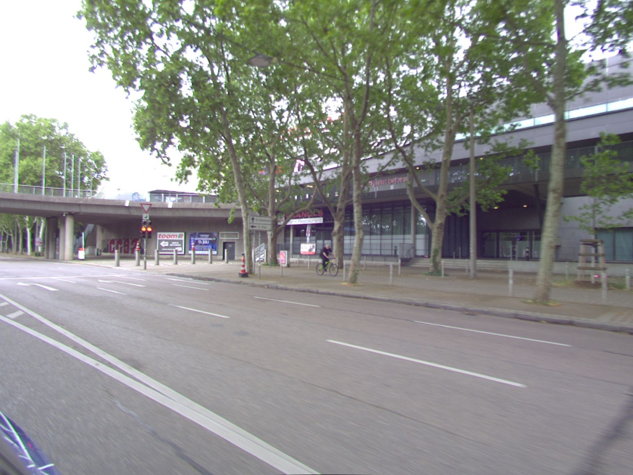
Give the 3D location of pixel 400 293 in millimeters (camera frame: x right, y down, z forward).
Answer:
(3211, 2080, 14982)

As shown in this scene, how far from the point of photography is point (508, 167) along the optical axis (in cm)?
2448

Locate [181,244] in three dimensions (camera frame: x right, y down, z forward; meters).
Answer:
(-16.43, 0.80, 48.77)

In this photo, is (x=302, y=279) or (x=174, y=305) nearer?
(x=174, y=305)

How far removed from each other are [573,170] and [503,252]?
15.5 meters

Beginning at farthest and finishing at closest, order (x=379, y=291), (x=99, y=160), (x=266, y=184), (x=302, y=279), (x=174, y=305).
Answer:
1. (x=99, y=160)
2. (x=266, y=184)
3. (x=302, y=279)
4. (x=379, y=291)
5. (x=174, y=305)

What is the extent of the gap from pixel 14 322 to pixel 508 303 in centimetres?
1281

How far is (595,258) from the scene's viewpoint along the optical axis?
15937 mm

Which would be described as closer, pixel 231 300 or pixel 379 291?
pixel 231 300

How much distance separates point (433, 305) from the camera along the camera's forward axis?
11914mm

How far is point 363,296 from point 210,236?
3690 centimetres

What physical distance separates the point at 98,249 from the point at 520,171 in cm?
6328

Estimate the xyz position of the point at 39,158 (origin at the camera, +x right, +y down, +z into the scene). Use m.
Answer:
(-39.87, -11.13, 57.97)

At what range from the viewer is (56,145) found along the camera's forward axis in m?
61.3

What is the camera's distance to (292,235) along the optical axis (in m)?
43.8

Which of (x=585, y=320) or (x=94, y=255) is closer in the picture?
(x=585, y=320)

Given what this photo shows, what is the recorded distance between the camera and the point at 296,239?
1938 inches

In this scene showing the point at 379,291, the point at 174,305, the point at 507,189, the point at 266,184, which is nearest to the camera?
the point at 174,305

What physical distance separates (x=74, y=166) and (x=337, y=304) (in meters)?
61.4

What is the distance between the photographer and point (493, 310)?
36.0 ft

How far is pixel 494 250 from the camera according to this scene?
1452 inches

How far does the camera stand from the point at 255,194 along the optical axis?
33.5m

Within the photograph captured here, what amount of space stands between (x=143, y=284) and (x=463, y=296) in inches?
596
